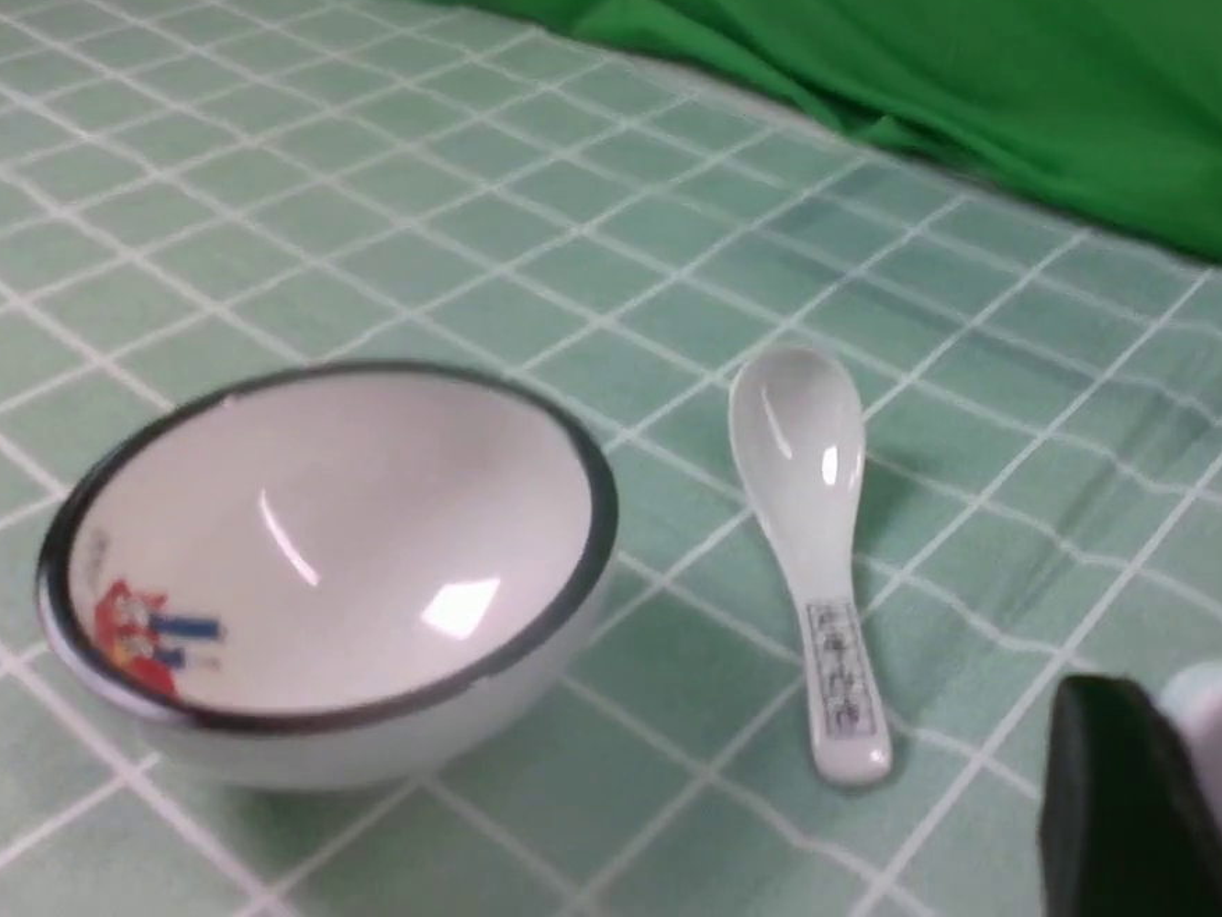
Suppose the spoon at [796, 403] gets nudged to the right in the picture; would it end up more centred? No
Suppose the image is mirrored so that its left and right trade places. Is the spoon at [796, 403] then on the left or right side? Left
